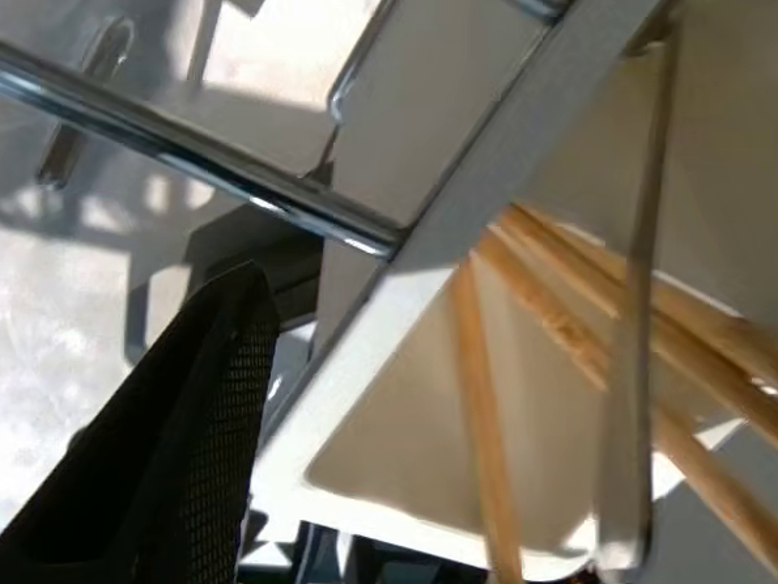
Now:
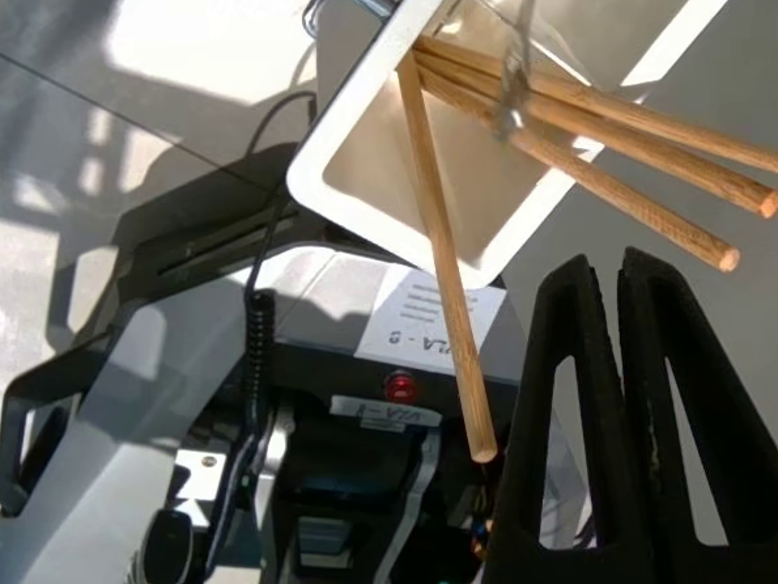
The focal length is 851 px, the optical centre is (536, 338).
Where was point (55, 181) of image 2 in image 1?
[120, 200]
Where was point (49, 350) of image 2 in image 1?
[127, 368]
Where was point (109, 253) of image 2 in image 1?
[181, 272]
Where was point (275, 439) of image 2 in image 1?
hidden
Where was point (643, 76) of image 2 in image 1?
out of view
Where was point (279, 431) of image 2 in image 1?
hidden
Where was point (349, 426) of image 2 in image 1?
hidden
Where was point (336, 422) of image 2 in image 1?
hidden
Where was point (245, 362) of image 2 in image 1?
hidden
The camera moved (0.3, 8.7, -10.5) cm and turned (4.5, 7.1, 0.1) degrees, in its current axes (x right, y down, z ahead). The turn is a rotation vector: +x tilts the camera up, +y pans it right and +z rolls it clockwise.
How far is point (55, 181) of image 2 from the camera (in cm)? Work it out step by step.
Same point in image 1: (120, 200)
Lens distortion: small
With the camera's turn undone = (120, 200) rotated by (-4.5, -7.1, -0.1) degrees = (-15, 261)
Parallax in y = 261 - 181 = 80 px
Pixels from centre = 261 - 338 = -77 px
Depth = (focal length * move down - pixels from centre * move ahead) / parallax = (851 * 8.7 - (-77) * (-10.5)) / 80 = (7403.7 - 808.5) / 80 = 6595.2 / 80 = 82.4 cm
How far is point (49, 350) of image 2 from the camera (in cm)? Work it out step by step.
Same point in image 1: (127, 368)
Lens distortion: small
With the camera's turn undone = (127, 368) rotated by (-4.5, -7.1, -0.1) degrees = (-15, 441)
Parallax in y = 441 - 350 = 91 px
Pixels from centre = 441 - 338 = 103 px
Depth = (focal length * move down - pixels from centre * move ahead) / parallax = (851 * 8.7 - 103 * (-10.5)) / 91 = (7403.7 - (-1081.5)) / 91 = 8485.2 / 91 = 93.2 cm
